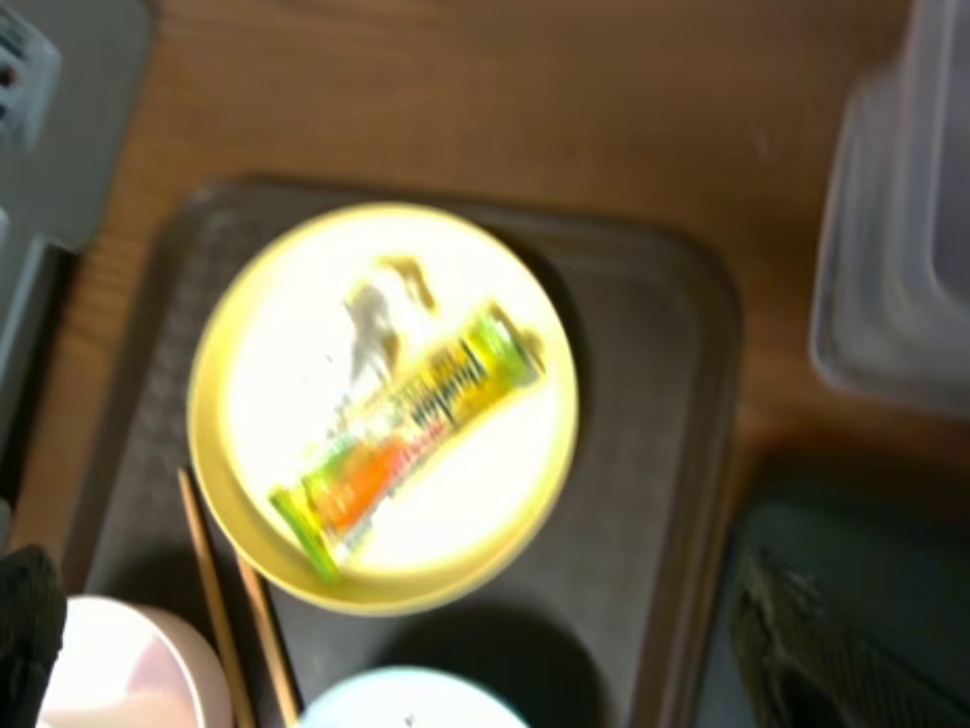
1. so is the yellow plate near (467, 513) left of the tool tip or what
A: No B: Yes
A
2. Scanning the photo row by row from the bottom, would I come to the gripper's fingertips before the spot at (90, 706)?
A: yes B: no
B
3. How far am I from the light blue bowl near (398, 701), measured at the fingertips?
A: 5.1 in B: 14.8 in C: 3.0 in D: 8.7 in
D
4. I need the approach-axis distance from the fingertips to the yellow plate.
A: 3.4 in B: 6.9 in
B
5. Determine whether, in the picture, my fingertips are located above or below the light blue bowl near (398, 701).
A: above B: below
A
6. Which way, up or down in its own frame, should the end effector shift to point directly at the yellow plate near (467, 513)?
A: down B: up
A
